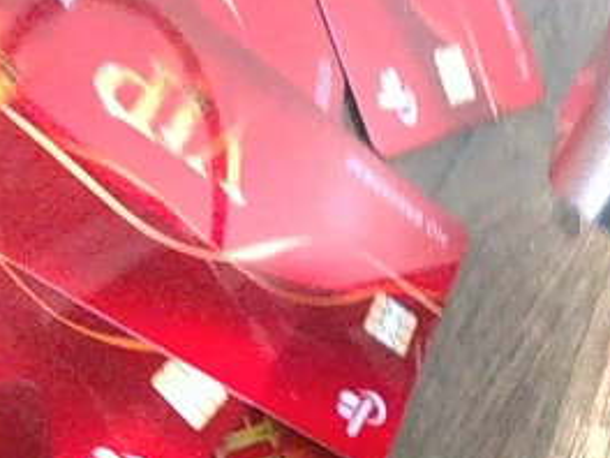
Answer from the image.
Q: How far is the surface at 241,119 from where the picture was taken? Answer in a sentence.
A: Relative to the camera, the surface at 241,119 sits at a depth of 16.2 cm.
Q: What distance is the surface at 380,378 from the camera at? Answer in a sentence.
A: The camera sees the surface at 380,378 at a depth of 16.6 cm.
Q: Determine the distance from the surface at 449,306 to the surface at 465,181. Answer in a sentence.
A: The actual distance between the surface at 449,306 and the surface at 465,181 is close to 2.7 cm.
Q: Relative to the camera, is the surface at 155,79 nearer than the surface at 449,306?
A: yes
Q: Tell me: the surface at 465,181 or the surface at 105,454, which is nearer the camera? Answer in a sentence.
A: Measured from the camera, the closer of the surface at 465,181 and the surface at 105,454 is the surface at 105,454.
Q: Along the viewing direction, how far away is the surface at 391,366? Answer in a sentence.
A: Seen from the camera, the surface at 391,366 lies at a depth of 16.8 cm.
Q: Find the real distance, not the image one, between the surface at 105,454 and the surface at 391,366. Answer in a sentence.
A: Taking depth into account, the surface at 105,454 and the surface at 391,366 are 5.7 cm apart.
